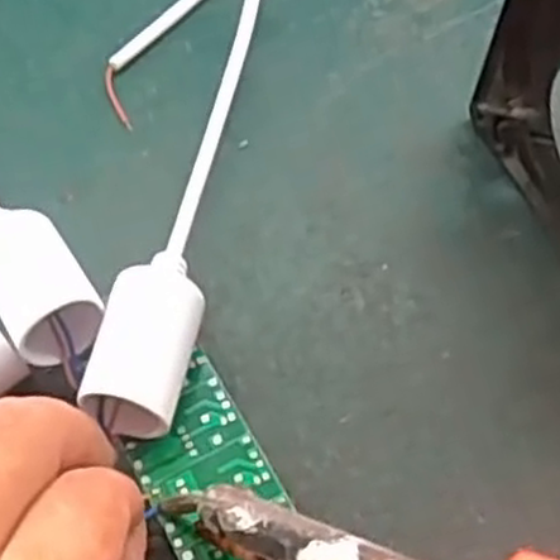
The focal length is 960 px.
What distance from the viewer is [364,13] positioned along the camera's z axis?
14.91 inches

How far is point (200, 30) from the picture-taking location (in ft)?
1.209

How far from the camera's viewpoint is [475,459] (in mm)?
304

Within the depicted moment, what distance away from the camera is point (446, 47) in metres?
0.374

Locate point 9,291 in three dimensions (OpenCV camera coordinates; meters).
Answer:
(-0.082, 0.003, 0.285)

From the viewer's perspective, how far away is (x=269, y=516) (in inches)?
9.23

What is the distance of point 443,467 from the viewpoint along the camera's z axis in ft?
0.991

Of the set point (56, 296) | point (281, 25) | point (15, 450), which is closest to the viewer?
point (15, 450)

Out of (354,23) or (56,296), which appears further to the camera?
(354,23)

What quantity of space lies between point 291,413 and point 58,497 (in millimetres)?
100

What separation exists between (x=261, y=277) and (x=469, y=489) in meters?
0.095

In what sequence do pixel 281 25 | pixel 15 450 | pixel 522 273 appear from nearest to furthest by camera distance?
1. pixel 15 450
2. pixel 522 273
3. pixel 281 25

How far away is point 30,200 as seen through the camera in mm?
329

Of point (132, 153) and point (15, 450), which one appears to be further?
point (132, 153)

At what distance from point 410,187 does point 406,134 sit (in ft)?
0.074

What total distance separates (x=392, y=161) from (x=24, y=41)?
0.482ft

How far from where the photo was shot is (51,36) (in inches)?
14.35

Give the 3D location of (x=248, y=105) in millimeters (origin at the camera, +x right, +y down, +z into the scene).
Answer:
(-12, -65, 357)

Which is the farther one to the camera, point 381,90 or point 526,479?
point 381,90

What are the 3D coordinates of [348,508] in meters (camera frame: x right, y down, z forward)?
(0.020, 0.069, 0.294)

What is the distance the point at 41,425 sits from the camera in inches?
9.19

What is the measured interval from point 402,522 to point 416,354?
55mm

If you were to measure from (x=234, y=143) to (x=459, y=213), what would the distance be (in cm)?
8.4
